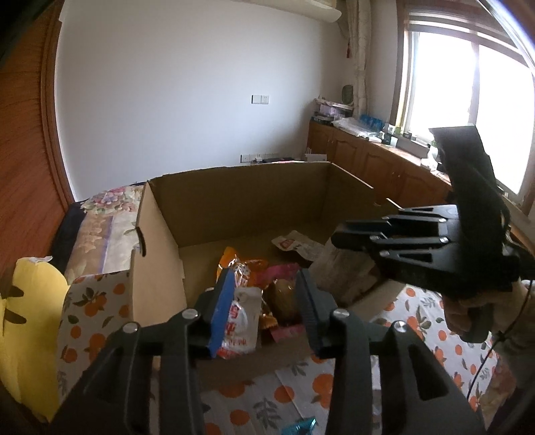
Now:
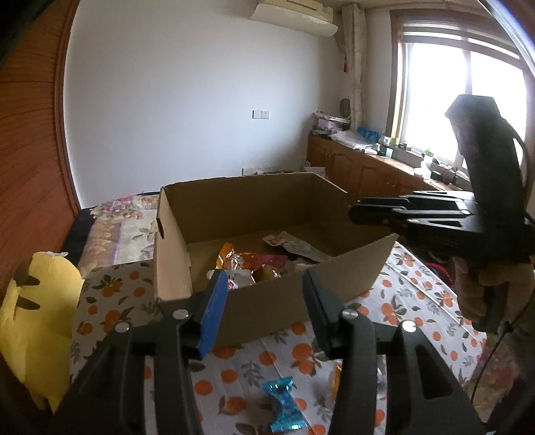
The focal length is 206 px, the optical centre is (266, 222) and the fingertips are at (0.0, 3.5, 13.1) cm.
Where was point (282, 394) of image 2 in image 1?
out of view
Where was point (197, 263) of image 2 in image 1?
[193, 274]
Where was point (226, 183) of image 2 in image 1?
[225, 174]
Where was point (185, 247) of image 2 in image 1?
[176, 253]
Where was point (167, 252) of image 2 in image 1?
[152, 263]
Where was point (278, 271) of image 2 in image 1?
[291, 285]
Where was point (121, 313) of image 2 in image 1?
[106, 338]
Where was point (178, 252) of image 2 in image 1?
[168, 260]
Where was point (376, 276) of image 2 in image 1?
[400, 287]
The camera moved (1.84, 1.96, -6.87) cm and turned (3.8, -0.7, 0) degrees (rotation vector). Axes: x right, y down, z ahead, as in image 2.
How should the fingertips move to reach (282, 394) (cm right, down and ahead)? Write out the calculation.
Same point in image 1: out of view, so can't triangulate
Depth ≈ 15.7 cm
Right of the camera ≈ 1.7 cm
Down from the camera ≈ 17.9 cm
From the fingertips = (right, down, depth) - fingertips = (1.7, 17.9, 15.7) - (0.0, 3.5, 13.1) = (1.7, 14.4, 2.6) cm
If I closed now, would that point be between the fingertips? no
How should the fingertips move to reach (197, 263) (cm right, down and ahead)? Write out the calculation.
Same point in image 1: (193, 274)
Lens distortion: small
Without the rotation = (193, 274) rotated by (-3.8, 0.7, 0) degrees = (194, 289)
Shift in y = 289 - 263 = 26 px
Pixels from centre = 289 - 222 = 67 px
Depth = (focal length * move down - pixels from centre * move ahead) / shift = (206 * 1.96 - 67 * (-6.87)) / 26 = (403.76 - (-460.29)) / 26 = 864.05 / 26 = 33.2 cm
Right of the camera ≈ -11.6 cm
Down from the camera ≈ 7.0 cm
From the fingertips = (right, down, depth) - fingertips = (-11.6, 7.0, 33.2) - (0.0, 3.5, 13.1) = (-11.6, 3.5, 20.1) cm
If I closed now, would that point be between the fingertips? no
